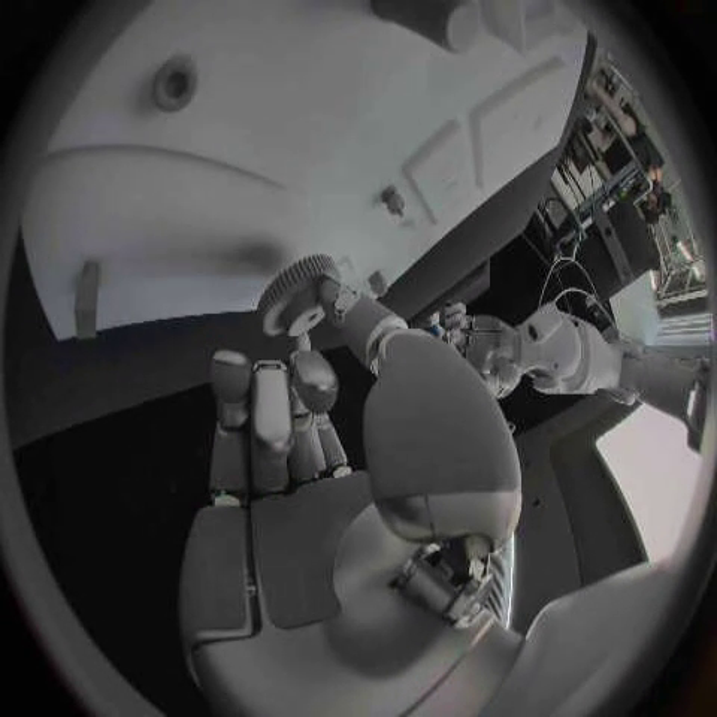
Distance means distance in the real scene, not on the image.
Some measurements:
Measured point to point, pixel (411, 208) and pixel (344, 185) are 0.09 m apart.
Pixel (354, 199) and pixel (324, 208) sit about 0.02 m from each other.
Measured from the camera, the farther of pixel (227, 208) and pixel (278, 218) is pixel (278, 218).
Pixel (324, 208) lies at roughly 0.12 m from the camera.
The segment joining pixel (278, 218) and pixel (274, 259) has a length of 0.03 m.
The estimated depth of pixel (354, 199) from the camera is 0.13 m.
